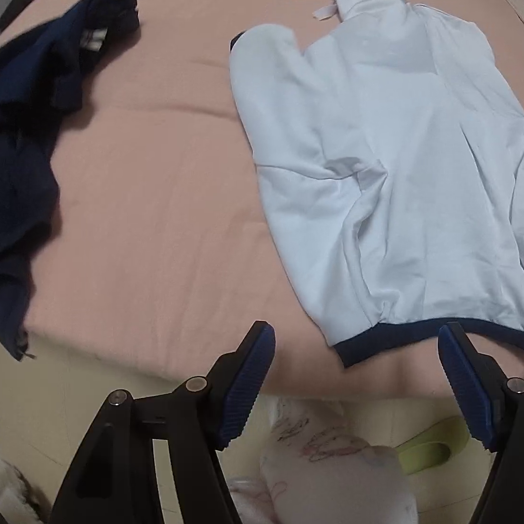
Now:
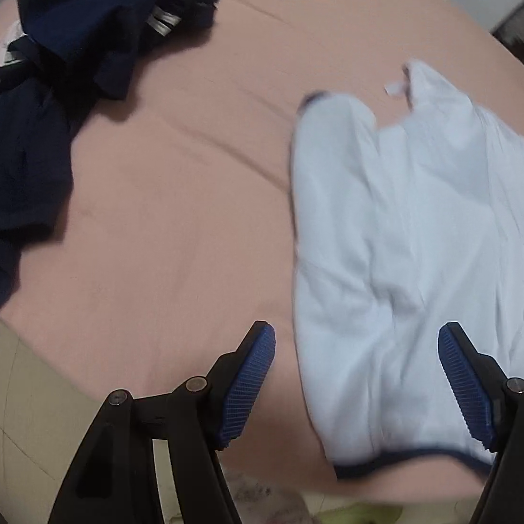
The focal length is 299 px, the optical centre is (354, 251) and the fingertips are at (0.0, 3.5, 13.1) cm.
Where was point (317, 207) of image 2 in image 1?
[263, 119]
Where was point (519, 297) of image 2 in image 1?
[504, 160]
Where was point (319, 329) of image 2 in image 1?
[289, 217]
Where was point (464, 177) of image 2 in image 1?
[410, 62]
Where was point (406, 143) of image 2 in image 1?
[338, 47]
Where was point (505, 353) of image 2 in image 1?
[502, 215]
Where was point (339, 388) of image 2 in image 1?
[323, 269]
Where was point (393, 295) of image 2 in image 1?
[353, 169]
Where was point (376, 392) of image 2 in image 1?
[355, 259]
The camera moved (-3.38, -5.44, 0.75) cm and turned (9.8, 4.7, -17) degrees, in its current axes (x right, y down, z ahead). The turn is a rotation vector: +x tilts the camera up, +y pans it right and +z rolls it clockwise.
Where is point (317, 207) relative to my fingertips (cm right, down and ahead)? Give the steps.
In image 1: (263, 119)
Lens distortion: too large to triangulate
Depth by eye ≈ 20.6 cm
Right of the camera = (x - centre x) · depth / focal length = (317 - 354) · 20.6 / 299 = -2.5 cm
Down from the camera = (y - centre y) · depth / focal length = (207 - 251) · 20.6 / 299 = -3.0 cm
From the fingertips = (right, down, depth) - fingertips = (-2.5, -3.0, 20.6) - (0.0, 3.5, 13.1) = (-2.5, -6.5, 7.5) cm
Between the fingers? no
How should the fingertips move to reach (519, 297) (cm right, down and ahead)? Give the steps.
In image 1: (504, 160)
Lens distortion: too large to triangulate
Depth by eye ≈ 28.8 cm
Right of the camera ≈ 18.0 cm
Down from the camera ≈ 5.0 cm
From the fingertips = (right, down, depth) - fingertips = (18.0, 5.0, 28.8) - (0.0, 3.5, 13.1) = (18.0, 1.5, 15.7) cm
Between the fingers? no
